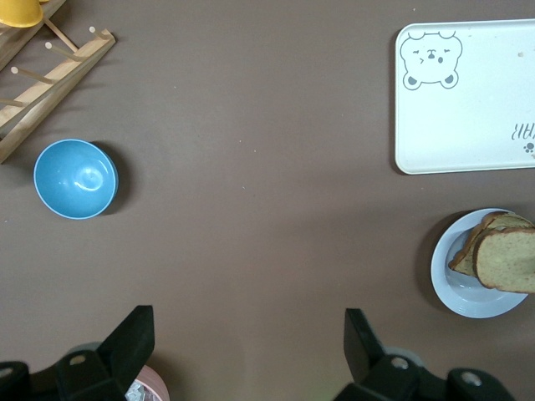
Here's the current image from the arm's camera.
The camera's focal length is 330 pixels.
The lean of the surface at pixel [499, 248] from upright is 72°.
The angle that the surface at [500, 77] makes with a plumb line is 90°.
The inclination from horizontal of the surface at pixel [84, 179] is 8°.
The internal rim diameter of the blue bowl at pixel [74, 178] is 124 mm.
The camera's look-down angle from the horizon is 82°.
